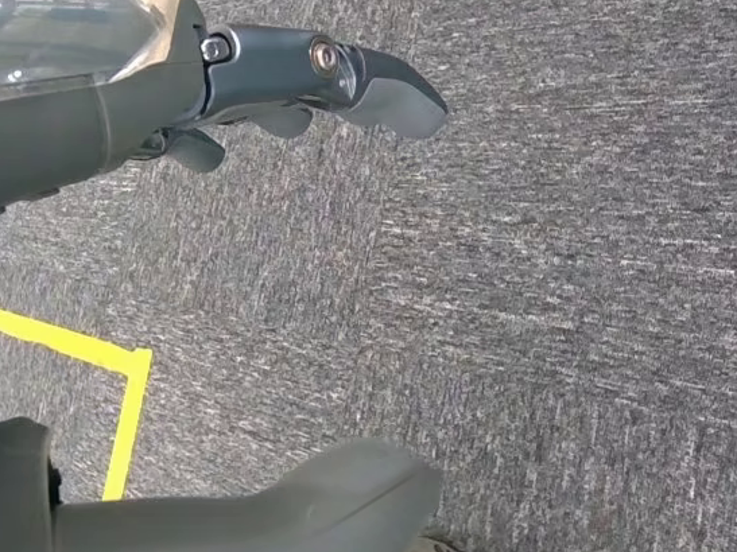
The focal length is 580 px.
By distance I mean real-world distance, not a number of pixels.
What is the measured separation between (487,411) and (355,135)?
0.362 metres

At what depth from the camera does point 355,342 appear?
2.277 feet

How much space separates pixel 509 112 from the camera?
0.650 m

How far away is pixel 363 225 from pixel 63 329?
565 millimetres

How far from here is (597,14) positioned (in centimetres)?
62.4

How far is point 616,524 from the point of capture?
0.563 metres

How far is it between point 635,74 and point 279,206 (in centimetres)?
42.6

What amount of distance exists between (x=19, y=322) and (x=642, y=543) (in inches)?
38.48

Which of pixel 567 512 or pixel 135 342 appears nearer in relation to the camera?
pixel 567 512

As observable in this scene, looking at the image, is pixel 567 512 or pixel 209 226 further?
pixel 209 226

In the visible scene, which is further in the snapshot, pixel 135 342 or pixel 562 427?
pixel 135 342

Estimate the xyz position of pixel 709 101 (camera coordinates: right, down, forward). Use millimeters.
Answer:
(315, -163, 574)

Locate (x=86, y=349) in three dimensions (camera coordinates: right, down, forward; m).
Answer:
(-0.454, 0.119, 0.891)

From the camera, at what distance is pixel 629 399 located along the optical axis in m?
0.571

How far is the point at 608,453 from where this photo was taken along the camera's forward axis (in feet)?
1.879

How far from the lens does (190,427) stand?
2.580 ft

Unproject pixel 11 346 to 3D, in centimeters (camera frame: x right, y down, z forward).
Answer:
(-64.2, 12.8, 97.6)

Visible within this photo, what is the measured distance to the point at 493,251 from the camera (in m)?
0.640

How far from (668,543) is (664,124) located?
385mm

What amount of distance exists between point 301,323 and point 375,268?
120 millimetres

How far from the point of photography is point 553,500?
23.11 inches
